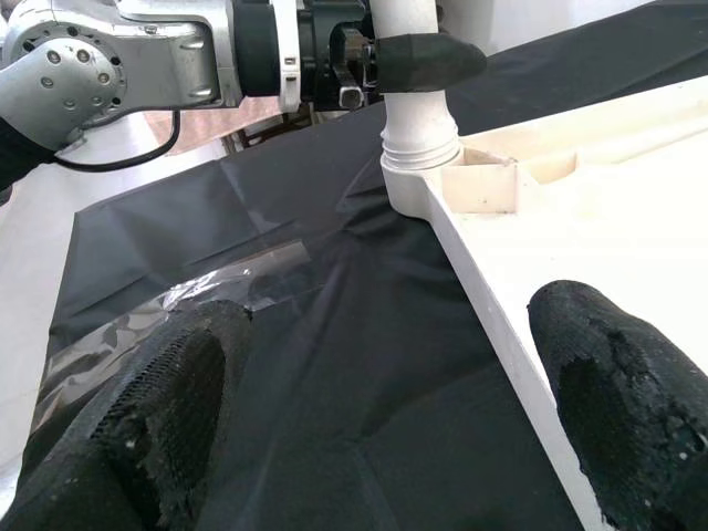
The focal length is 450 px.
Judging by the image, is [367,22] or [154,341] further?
[367,22]

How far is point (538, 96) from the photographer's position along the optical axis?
46.6 centimetres

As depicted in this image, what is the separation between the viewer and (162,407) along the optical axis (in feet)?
0.21

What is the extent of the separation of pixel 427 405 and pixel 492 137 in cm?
19.8

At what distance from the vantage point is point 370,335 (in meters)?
0.27

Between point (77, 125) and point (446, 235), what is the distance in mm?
221

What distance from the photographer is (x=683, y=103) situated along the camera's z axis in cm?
32.5

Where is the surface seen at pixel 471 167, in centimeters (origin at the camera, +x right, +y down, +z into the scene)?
(8.3, -6.3, 30.8)

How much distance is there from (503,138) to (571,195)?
0.203 feet

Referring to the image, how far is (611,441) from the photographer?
0.07 m

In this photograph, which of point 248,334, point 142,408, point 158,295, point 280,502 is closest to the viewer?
point 142,408

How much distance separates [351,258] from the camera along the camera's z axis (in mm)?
330

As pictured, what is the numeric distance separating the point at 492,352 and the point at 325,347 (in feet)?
0.32

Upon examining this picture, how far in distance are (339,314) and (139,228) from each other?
0.887ft

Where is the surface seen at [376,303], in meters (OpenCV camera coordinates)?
(0.016, 0.029, 0.288)

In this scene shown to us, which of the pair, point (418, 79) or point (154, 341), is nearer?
point (154, 341)

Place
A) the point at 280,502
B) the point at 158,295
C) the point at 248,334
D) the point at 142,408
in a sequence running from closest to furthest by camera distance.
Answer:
the point at 142,408
the point at 248,334
the point at 280,502
the point at 158,295

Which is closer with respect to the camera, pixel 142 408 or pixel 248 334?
pixel 142 408

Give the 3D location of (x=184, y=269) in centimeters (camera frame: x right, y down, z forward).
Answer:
(-14.1, 0.9, 37.4)

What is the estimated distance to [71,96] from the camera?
0.23 metres

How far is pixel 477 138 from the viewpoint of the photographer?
320 mm

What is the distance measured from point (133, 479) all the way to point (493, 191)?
0.950 ft

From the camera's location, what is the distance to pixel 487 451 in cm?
20.0
